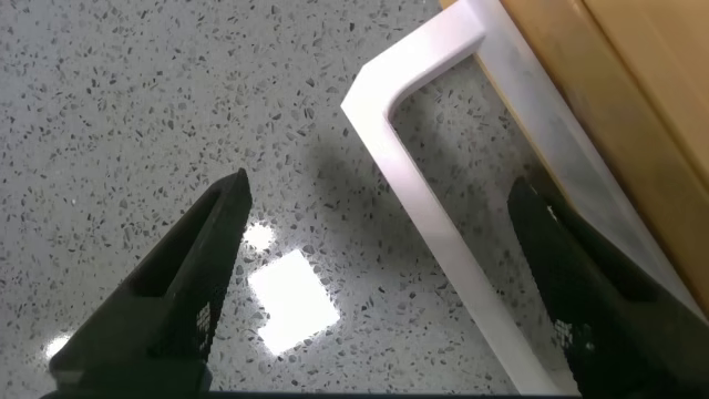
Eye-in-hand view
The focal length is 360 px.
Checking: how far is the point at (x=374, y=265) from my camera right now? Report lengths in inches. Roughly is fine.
7 in
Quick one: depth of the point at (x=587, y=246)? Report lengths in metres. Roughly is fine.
0.09 m
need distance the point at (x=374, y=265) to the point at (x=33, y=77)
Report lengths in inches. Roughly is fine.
8 in
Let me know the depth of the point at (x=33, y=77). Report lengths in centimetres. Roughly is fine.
19 cm
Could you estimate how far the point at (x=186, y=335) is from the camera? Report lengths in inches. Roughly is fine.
3 in
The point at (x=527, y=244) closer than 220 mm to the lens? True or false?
true
